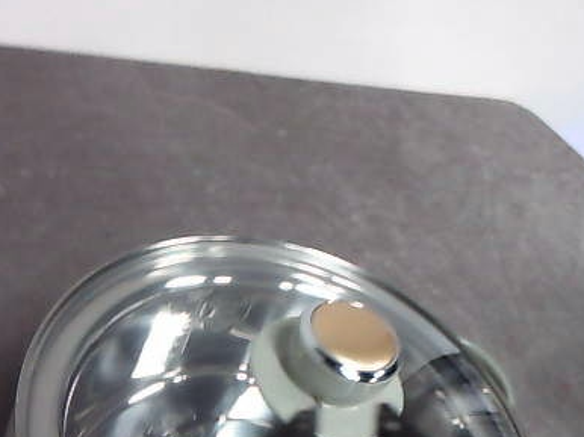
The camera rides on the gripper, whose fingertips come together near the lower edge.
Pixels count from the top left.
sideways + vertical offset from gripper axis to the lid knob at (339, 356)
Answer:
Left: 0.3 cm / down: 4.9 cm
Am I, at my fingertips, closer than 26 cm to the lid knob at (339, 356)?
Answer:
Yes
